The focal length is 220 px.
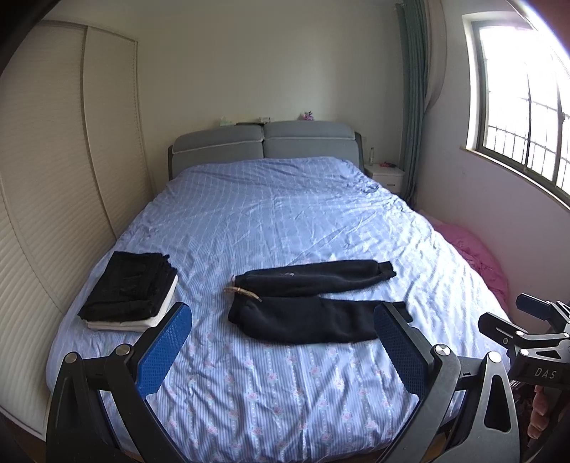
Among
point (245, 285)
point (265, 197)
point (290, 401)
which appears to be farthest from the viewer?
point (265, 197)

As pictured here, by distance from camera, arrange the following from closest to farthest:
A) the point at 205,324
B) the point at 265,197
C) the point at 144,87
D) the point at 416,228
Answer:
the point at 205,324, the point at 416,228, the point at 265,197, the point at 144,87

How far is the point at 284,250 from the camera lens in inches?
32.82

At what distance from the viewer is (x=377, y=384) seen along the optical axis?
1.321 feet

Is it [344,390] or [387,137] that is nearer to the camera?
[344,390]

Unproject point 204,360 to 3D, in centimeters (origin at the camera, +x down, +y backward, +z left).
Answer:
(30.3, -47.0, 19.6)

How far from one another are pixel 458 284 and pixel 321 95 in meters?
2.128

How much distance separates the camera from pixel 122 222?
1.713 metres

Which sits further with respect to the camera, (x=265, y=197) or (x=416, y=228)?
(x=265, y=197)

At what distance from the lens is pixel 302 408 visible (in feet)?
1.230

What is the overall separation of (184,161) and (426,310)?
2161 millimetres

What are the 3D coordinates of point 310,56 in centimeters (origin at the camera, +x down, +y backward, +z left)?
(-191.1, -162.2, -30.1)

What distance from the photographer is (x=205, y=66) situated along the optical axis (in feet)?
5.329

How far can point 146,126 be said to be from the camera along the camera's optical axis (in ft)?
6.200

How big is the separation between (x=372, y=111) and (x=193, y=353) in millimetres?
2595

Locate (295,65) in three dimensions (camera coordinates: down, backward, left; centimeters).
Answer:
(-180.2, -168.5, -14.5)

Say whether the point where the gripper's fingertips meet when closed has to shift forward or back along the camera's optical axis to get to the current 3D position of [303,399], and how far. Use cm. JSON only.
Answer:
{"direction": "forward", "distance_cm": 26.0}

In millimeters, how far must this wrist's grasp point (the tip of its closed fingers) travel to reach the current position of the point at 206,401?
454

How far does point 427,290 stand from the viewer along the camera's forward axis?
61.5cm

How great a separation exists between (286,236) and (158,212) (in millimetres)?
879

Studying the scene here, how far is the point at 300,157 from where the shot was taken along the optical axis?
1861 millimetres

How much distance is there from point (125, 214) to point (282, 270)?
1.924 metres

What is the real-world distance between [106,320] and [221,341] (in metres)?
0.379

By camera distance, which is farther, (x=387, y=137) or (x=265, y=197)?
(x=387, y=137)

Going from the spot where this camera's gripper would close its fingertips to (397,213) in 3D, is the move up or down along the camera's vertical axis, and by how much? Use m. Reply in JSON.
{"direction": "up", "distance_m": 0.190}

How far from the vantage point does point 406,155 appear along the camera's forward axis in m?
1.942

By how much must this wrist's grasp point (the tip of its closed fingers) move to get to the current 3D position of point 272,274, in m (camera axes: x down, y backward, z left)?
(0.069, -0.561, 0.030)
